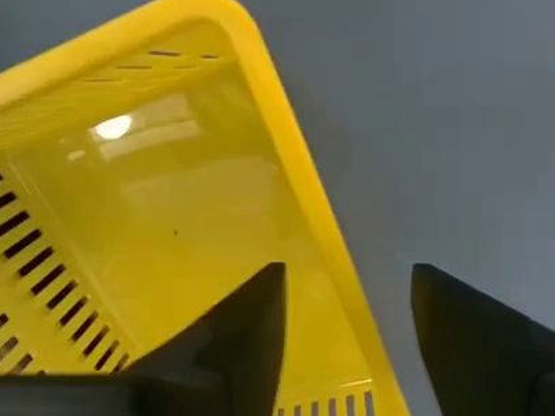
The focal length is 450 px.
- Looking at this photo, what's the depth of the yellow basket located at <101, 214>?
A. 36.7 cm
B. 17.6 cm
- B
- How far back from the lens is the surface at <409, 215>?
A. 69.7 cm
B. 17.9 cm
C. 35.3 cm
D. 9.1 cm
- B
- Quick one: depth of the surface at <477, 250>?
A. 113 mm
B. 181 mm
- B
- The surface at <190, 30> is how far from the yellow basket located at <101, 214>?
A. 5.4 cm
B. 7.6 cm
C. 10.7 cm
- C
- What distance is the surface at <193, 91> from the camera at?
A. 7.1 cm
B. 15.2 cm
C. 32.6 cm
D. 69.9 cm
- B
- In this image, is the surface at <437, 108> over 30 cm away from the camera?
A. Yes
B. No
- B
